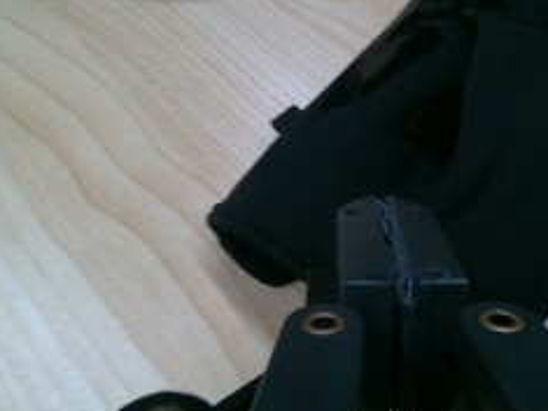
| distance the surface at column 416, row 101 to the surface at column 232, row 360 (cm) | 9.3 |
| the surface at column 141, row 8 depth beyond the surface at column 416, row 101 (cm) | 6.7 |
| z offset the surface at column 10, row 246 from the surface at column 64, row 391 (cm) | 2.6 |
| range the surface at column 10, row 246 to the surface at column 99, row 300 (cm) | 3.7 |
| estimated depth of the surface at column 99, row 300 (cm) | 15.2 |
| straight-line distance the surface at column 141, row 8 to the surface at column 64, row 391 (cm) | 15.2 |
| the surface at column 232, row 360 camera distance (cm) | 13.8 |
